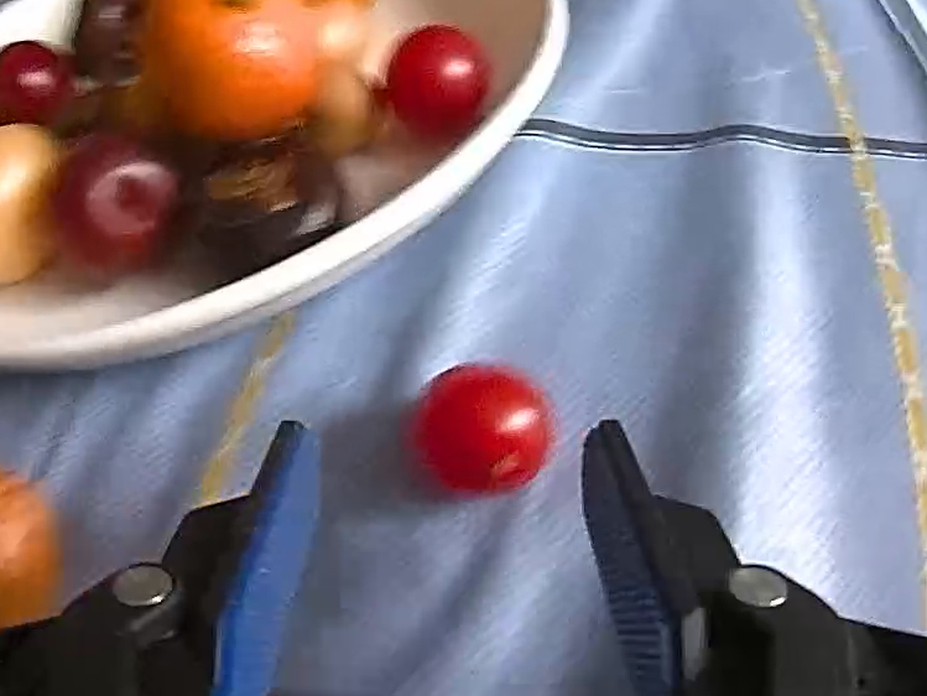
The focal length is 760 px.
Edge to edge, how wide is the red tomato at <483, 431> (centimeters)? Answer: Roughly 2.7cm
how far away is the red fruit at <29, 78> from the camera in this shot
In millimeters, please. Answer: Roughly 232mm
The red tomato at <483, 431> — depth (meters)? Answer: Roughly 0.139m
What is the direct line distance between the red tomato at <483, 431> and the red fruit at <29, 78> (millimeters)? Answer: Roughly 202mm
